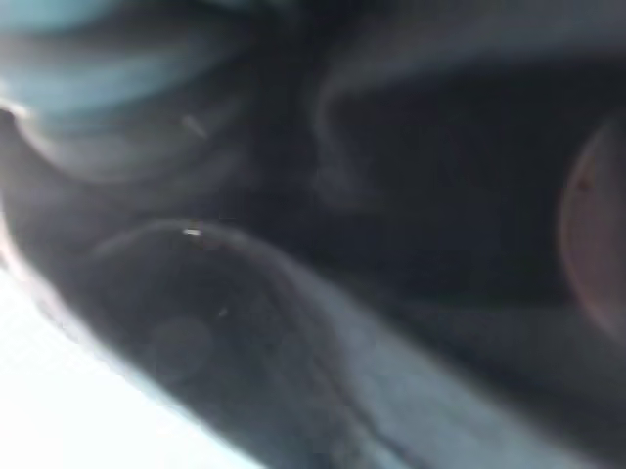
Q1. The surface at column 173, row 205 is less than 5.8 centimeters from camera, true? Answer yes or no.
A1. No

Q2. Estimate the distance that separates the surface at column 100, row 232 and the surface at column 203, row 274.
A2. ~3.4 centimeters

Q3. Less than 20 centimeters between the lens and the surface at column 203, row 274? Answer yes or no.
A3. Yes

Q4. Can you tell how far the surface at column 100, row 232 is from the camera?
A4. ~8.6 centimeters

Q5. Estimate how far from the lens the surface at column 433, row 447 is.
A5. ~7.5 centimeters

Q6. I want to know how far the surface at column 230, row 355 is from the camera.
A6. ~8.1 centimeters

